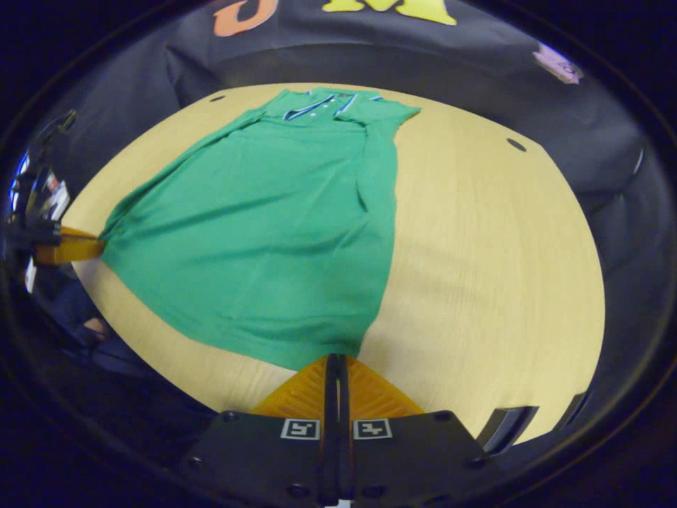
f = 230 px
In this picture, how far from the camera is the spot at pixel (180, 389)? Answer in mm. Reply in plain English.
The range from the camera to the spot at pixel (180, 389) is 120 mm.
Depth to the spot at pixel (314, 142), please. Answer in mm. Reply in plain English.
The camera is separated from the spot at pixel (314, 142) by 283 mm.
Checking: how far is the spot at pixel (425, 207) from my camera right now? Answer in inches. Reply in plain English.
Seen from the camera, the spot at pixel (425, 207) lies at a depth of 8.6 in.
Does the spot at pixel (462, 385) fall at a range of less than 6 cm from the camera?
nope
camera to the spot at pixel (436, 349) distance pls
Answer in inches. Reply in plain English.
The range from the camera to the spot at pixel (436, 349) is 5.7 in.
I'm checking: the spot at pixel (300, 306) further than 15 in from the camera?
nope
